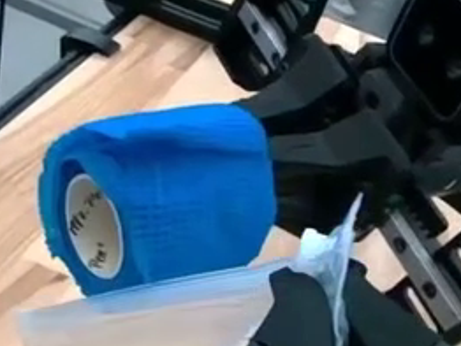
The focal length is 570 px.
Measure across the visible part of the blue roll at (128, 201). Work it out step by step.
Physical span ≈ 7.1 cm
Edge pixels: (41, 218), (272, 173)
Span in the image = √((272 - 41)² + (218 - 173)²) = 235 px
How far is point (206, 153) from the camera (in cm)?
15.9
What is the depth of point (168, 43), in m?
0.69
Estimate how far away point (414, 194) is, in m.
0.22
